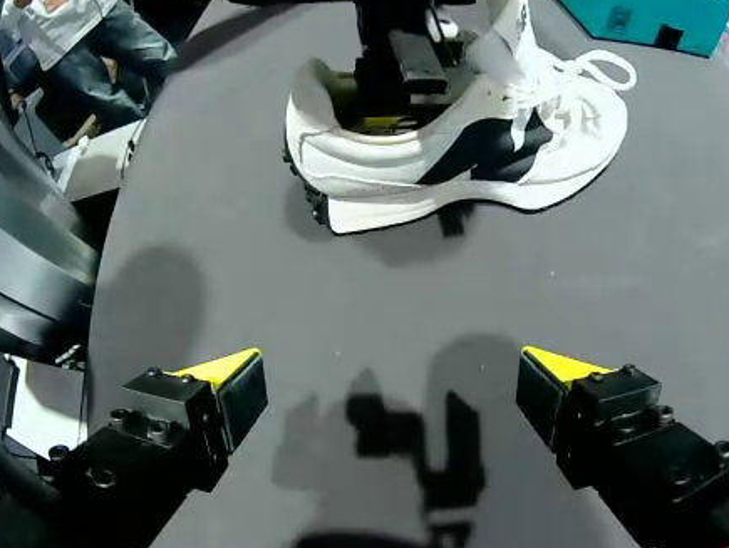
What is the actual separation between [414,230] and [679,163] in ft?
0.994

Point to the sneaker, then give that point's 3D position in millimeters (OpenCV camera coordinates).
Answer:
(501,151), at (89, -78, 209)

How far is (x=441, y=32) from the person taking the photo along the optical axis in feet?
0.376

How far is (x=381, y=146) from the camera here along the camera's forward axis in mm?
196

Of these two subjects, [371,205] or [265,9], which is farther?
[265,9]

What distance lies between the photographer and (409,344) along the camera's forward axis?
0.239 m

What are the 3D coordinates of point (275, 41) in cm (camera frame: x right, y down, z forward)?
(-12.7, -30.8, 39.4)

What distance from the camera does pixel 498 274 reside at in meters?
0.246

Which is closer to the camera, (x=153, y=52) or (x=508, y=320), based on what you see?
(x=508, y=320)

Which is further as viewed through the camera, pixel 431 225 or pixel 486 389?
pixel 431 225

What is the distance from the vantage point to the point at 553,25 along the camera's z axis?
34.9 centimetres

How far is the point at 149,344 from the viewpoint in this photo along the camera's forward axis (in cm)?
26.3

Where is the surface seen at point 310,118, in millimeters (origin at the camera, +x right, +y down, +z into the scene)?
(-32, -89, 190)

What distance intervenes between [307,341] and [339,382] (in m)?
0.038

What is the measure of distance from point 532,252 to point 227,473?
28.3 cm

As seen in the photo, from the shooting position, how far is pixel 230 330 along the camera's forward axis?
25.9 centimetres

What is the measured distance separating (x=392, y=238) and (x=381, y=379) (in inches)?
4.14

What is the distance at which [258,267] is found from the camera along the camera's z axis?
10.83 inches
